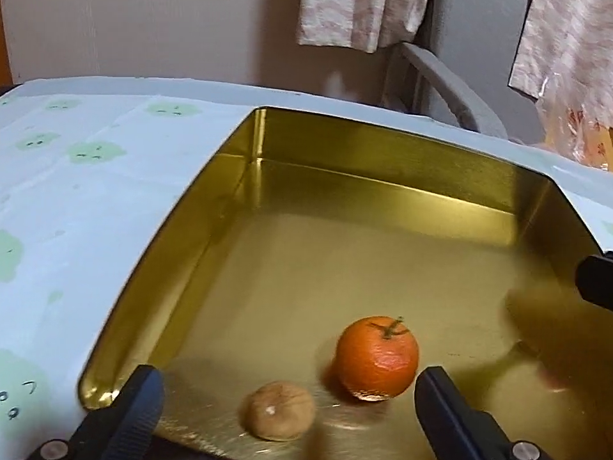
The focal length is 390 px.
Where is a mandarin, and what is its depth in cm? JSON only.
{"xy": [378, 359], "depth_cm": 16.1}
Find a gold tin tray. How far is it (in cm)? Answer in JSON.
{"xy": [356, 176], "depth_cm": 33.7}
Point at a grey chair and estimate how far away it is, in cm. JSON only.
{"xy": [477, 22], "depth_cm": 78.6}
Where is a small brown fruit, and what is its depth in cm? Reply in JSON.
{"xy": [279, 409], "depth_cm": 15.0}
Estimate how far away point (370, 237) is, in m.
0.28
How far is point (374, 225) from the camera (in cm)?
28.9
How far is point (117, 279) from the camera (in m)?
0.23
